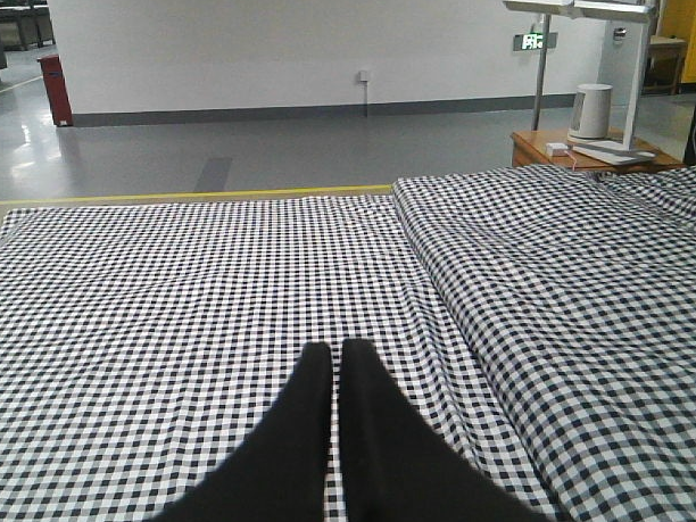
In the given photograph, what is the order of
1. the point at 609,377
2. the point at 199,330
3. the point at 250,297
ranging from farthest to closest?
the point at 250,297
the point at 199,330
the point at 609,377

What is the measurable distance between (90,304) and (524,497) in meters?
0.792

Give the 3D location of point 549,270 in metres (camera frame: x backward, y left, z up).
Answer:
(-0.967, -0.341, -0.015)

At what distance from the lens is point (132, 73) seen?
168.18 inches

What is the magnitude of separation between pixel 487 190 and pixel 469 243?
0.299 metres

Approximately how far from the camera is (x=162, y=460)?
68.9cm

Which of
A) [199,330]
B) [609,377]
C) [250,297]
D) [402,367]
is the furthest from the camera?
[250,297]

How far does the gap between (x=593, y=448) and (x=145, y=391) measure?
57.7 cm

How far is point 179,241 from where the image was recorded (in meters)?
1.278

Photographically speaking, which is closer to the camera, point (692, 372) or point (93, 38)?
point (692, 372)

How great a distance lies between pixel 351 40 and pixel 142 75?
1.637 meters

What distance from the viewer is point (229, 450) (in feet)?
2.302

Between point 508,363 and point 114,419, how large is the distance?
1.737ft

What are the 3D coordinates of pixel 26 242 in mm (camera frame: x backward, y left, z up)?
(-1285, 737, 42)

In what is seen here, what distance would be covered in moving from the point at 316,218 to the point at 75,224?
1.950 feet

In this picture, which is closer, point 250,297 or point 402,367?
point 402,367

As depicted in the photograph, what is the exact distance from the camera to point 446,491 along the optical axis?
0.221 feet

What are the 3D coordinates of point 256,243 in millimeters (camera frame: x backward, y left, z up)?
(-1255, 206, 38)

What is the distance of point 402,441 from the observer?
0.262 ft

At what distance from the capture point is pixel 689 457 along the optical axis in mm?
595

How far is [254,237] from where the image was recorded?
1.288 metres

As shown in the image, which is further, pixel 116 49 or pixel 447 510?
pixel 116 49

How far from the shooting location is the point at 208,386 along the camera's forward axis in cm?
81.5
